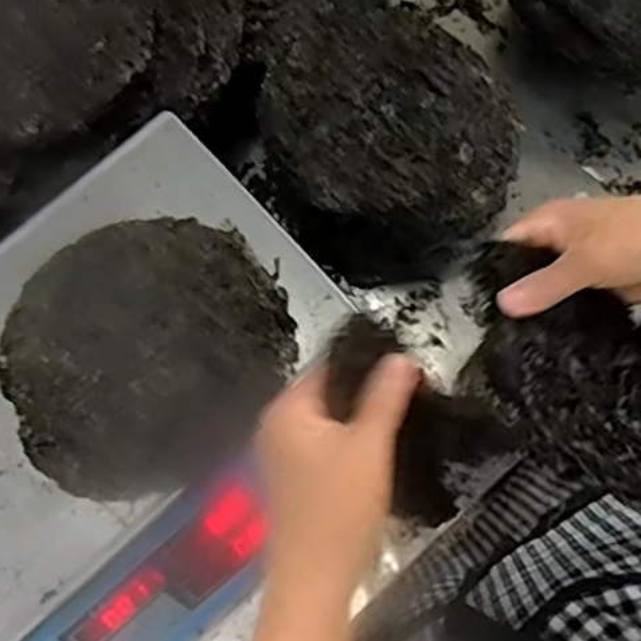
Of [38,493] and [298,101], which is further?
[298,101]

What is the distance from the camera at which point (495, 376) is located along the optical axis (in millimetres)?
394

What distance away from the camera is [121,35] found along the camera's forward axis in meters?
0.628

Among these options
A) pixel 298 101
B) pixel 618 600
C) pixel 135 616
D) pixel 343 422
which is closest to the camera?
pixel 343 422

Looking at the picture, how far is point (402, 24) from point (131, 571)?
493mm

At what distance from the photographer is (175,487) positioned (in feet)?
1.761

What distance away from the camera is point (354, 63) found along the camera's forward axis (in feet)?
2.152

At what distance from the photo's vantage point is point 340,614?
1.146ft

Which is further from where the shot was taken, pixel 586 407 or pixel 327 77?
pixel 327 77

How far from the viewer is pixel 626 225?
396 mm

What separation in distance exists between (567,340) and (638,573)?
136 mm

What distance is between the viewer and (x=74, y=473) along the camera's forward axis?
1.742 ft

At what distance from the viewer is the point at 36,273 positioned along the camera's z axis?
557mm

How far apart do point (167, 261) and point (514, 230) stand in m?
0.248

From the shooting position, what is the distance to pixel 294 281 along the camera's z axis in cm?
56.0

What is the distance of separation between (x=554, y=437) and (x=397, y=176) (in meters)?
0.300

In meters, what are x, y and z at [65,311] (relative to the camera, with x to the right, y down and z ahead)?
(-0.178, -0.007, 0.549)

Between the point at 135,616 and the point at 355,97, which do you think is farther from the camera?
the point at 355,97

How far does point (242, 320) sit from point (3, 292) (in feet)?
0.603

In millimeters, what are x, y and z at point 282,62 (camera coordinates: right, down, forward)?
(-32, -219, 649)

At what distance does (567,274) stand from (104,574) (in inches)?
14.63

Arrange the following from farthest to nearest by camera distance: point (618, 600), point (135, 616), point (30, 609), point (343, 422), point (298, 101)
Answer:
point (298, 101)
point (135, 616)
point (30, 609)
point (618, 600)
point (343, 422)

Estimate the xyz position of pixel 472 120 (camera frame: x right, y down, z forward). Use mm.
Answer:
(128, -169, 645)
